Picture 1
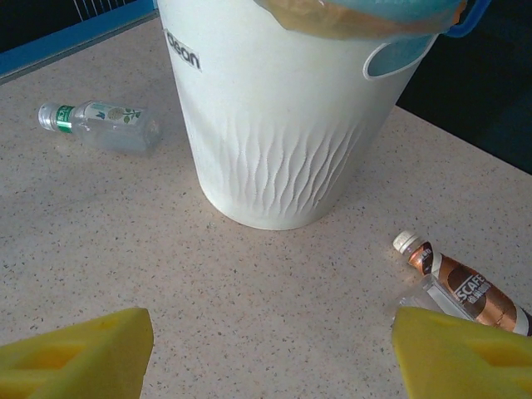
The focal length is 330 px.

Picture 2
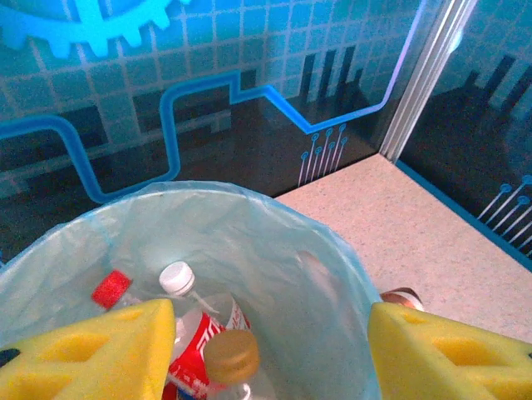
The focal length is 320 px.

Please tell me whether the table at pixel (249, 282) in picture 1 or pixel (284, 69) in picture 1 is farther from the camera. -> The table at pixel (249, 282) in picture 1
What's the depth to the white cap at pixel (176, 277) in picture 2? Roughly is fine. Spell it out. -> Thirty-two centimetres
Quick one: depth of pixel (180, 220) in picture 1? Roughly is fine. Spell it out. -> Forty-three centimetres
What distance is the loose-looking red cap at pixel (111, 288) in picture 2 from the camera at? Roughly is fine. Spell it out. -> Twenty-seven centimetres
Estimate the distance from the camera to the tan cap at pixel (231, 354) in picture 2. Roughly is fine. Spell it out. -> Twenty-two centimetres
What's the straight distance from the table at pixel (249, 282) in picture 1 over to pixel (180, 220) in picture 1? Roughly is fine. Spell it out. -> Twelve centimetres
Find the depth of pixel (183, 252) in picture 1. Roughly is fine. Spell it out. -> Forty centimetres
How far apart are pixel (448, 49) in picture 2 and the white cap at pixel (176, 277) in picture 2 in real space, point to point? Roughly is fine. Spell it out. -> Sixty-five centimetres
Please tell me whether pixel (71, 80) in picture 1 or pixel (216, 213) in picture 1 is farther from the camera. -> Pixel (71, 80) in picture 1
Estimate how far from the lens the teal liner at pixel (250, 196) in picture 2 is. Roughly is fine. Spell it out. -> Twenty-seven centimetres
